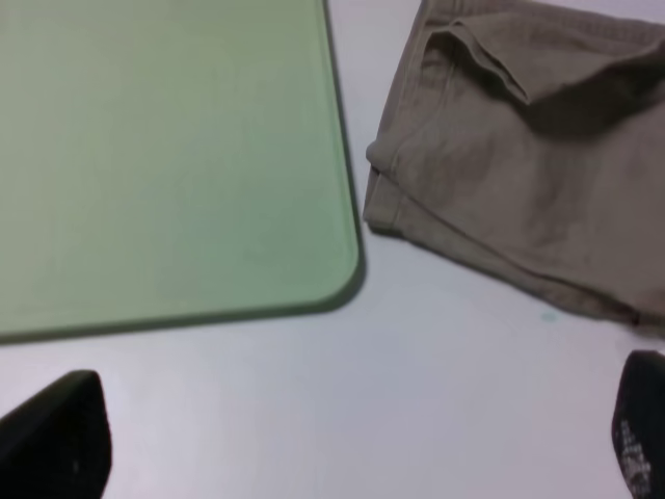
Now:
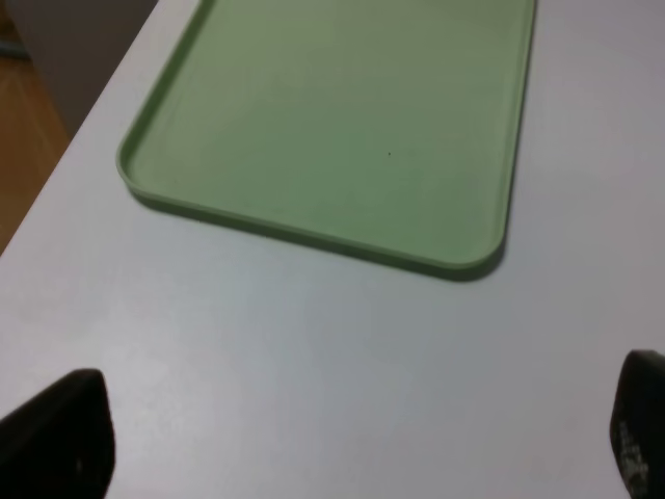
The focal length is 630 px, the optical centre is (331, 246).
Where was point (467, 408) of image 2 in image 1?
[372, 446]
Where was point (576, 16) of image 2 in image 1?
out of view
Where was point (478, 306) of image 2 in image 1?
[355, 332]
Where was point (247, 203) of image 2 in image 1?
[84, 305]
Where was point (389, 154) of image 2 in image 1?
[221, 196]
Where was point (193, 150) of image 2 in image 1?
[5, 263]
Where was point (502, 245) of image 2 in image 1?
[362, 261]
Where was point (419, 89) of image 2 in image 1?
[231, 112]
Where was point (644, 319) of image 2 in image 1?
[513, 288]
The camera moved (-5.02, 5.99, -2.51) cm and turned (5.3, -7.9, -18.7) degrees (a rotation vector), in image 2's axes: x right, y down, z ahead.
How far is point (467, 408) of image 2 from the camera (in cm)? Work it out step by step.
In image 1: (372, 446)
Lens distortion: small
With the camera's turn undone = (372, 446) rotated by (-5.3, 7.9, 18.7) degrees = (382, 531)
Shift in y = 531 − 408 = 123 px
Pixels from centre = 531 − 246 = 285 px
Depth = (focal length × move down − pixels from centre × move ahead) ÷ shift = (630 × 5.99 − 285 × (-2.51)) ÷ 123 = (3773.7 − (-715.35)) ÷ 123 = 4489.05 ÷ 123 = 36.5 cm
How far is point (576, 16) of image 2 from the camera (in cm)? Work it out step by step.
In image 1: out of view, so can't triangulate
Estimated depth ≈ 55.8 cm
